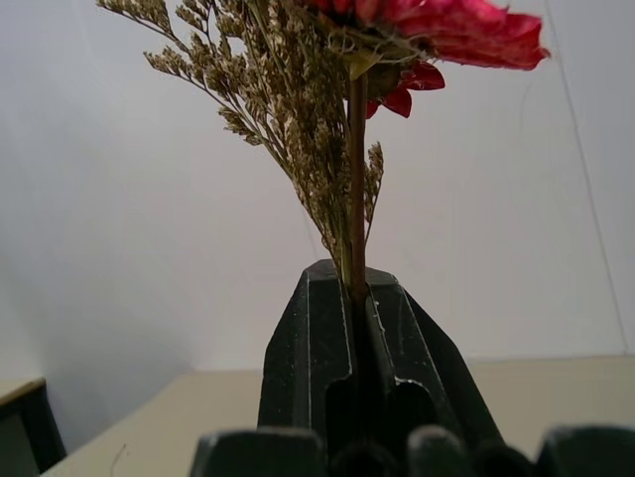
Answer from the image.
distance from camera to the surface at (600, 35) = 40.5 cm
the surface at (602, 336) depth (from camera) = 46.0 cm
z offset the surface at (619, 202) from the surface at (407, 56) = 34.9 cm
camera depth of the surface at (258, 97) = 9.1 cm
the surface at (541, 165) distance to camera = 45.3 cm
